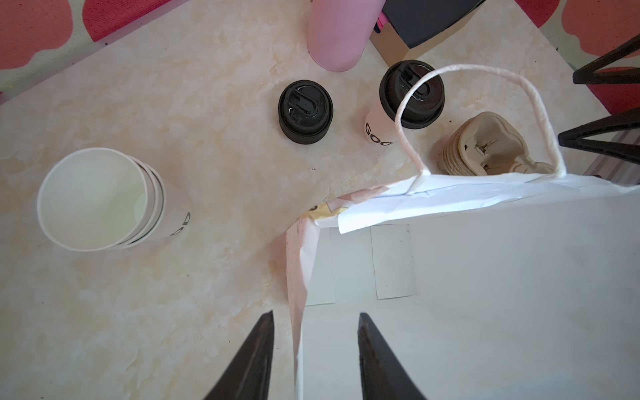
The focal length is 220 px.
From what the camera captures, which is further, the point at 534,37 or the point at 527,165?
the point at 534,37

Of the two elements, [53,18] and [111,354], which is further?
[53,18]

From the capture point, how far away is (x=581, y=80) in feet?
0.861

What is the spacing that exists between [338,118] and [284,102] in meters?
0.105

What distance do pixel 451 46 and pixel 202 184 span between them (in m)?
0.539

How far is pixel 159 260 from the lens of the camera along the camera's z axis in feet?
1.080

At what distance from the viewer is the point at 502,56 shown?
471 mm

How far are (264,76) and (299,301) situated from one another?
0.382 metres

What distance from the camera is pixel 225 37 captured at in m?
0.394

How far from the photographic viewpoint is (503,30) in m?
0.482

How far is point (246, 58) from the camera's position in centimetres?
39.4

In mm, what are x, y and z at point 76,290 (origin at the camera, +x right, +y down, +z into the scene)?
(-330, 124, 309)

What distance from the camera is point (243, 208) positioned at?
1.170 feet

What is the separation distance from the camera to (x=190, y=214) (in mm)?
334

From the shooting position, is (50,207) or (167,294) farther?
(167,294)

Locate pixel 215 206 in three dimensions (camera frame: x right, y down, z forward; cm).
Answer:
(-15.5, 1.7, 35.1)

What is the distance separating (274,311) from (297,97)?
0.307m

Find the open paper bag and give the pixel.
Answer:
(485, 277)
